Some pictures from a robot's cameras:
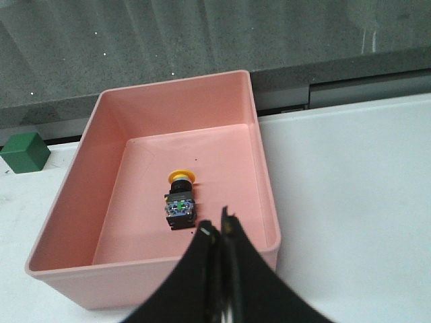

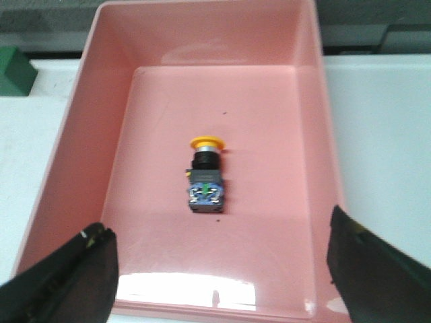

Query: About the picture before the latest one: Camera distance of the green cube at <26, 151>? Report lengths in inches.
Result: 21.5 in
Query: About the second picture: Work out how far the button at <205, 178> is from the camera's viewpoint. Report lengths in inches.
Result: 13.1 in
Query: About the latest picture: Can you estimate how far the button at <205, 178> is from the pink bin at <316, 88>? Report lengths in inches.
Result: 5.4 in
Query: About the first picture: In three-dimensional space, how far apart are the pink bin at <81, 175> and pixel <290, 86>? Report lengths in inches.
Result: 13.8 in
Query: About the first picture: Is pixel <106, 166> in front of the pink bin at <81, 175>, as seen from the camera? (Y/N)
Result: N
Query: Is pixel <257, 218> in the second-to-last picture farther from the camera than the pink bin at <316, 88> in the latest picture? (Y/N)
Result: Y
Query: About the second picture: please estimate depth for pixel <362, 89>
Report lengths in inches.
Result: 16.1 in
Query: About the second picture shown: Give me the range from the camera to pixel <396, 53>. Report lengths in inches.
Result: 17.2 in
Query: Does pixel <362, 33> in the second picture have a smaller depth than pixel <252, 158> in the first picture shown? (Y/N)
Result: Y
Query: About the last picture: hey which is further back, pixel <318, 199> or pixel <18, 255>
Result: pixel <318, 199>
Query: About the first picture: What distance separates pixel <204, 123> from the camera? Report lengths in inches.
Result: 22.5 in
